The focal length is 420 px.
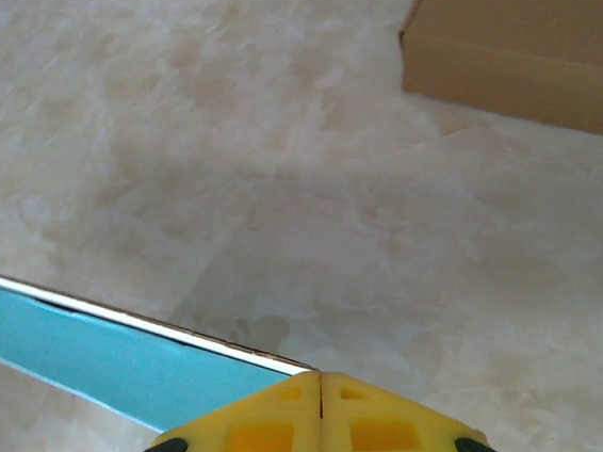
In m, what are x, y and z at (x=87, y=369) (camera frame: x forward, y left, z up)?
(0.150, 0.076, -0.051)

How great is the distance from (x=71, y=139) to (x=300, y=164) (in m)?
0.245

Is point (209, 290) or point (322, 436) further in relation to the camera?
point (209, 290)

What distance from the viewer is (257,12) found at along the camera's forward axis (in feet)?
1.281

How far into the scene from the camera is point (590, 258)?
232mm

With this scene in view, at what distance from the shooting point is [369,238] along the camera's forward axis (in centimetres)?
28.0

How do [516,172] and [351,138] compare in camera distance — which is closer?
[516,172]

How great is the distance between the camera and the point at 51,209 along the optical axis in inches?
15.27

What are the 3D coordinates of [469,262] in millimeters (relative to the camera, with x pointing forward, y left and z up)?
(253, -103, -23)

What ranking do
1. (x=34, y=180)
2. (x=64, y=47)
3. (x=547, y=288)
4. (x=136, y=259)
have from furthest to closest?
(x=64, y=47) > (x=34, y=180) > (x=136, y=259) > (x=547, y=288)

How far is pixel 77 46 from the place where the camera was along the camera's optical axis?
46.3 cm

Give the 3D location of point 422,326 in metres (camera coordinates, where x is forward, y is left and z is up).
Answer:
(0.249, -0.073, -0.061)

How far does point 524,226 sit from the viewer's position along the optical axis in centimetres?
25.0

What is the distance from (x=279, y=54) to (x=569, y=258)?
272 mm

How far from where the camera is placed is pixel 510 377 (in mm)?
224

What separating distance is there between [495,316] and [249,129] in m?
0.229

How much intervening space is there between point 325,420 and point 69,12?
574mm

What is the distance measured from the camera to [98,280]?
34.1 cm

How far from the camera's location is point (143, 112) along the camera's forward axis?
1.289ft

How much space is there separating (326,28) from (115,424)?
348 millimetres

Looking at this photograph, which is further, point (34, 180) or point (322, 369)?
point (34, 180)

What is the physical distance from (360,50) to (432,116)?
0.288ft

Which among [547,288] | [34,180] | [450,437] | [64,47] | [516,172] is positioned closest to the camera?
[450,437]
